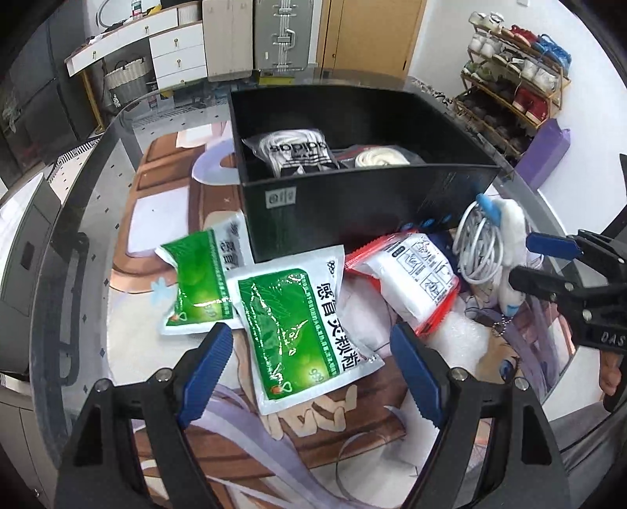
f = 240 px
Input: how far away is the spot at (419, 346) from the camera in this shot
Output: 8.7 cm
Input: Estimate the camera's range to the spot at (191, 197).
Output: 17.9 cm
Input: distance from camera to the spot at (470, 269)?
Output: 14.8 cm
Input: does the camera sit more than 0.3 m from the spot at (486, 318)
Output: no
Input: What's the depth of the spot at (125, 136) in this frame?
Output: 32.7 cm
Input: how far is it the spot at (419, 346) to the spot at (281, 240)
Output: 8.4 cm
